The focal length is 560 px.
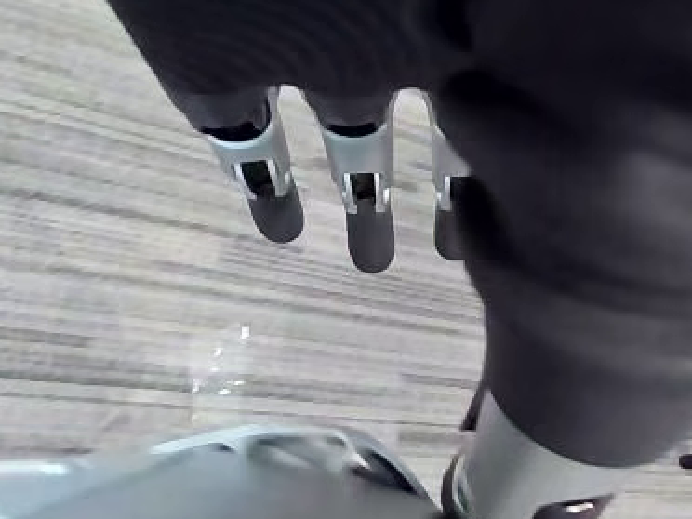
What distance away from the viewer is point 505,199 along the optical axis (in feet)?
0.20

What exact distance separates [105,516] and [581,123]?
10.7 cm

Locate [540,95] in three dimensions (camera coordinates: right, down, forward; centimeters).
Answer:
(1.9, -1.6, 5.5)

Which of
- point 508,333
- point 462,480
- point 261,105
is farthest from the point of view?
point 261,105

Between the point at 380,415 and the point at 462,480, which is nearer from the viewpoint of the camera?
the point at 462,480

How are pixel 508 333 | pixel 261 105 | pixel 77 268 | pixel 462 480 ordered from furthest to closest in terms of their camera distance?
pixel 77 268
pixel 261 105
pixel 462 480
pixel 508 333

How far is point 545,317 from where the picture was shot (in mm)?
63

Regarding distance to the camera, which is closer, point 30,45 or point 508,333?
point 508,333

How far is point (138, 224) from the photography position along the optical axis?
0.60m

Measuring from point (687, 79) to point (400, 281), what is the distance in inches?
24.51

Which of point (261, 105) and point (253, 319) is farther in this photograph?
point (253, 319)

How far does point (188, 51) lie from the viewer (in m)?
0.10

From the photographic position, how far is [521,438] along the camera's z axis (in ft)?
0.25

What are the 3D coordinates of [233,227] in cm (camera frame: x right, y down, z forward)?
(-11.4, -2.9, 62.7)

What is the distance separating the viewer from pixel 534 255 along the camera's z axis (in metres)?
0.06

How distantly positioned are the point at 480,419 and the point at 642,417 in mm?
28

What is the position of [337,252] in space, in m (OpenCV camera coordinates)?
(-0.008, -0.005, 0.656)

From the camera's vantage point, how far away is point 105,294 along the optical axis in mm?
574

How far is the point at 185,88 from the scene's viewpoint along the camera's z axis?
0.12 m

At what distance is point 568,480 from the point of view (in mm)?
77

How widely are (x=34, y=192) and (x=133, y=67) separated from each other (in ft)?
0.53

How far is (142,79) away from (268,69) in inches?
23.45
